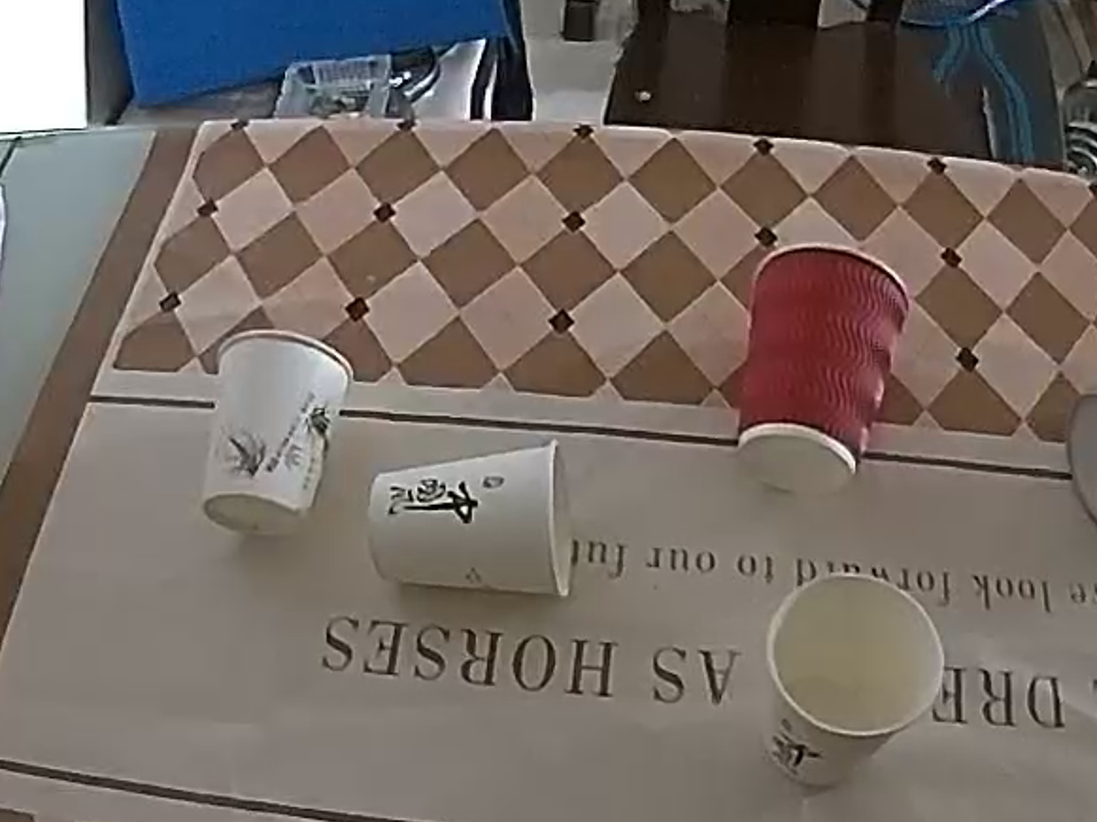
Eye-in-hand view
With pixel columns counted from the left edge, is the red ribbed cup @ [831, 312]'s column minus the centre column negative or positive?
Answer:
positive
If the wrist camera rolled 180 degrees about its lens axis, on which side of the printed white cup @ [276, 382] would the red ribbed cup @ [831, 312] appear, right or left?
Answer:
left
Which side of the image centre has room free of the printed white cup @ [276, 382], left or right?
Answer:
right
